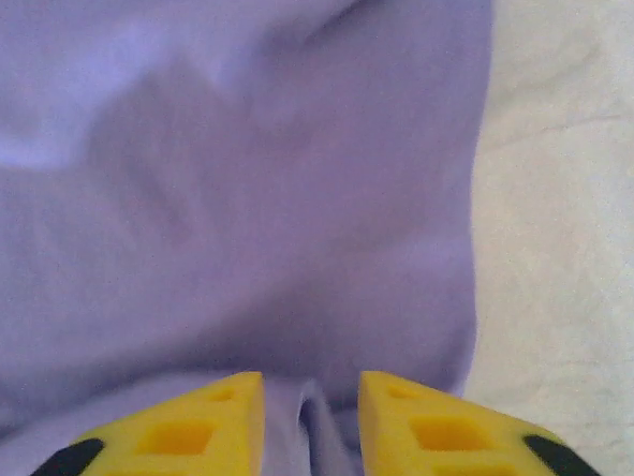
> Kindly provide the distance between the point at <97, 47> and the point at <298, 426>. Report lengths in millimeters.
146 mm
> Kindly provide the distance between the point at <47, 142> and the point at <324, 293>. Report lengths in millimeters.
107 mm
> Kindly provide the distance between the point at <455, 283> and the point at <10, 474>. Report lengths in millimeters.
176 mm
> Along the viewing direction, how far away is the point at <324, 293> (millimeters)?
150 mm
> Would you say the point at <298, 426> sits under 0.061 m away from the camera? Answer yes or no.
no
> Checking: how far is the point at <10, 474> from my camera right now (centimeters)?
15.0 cm
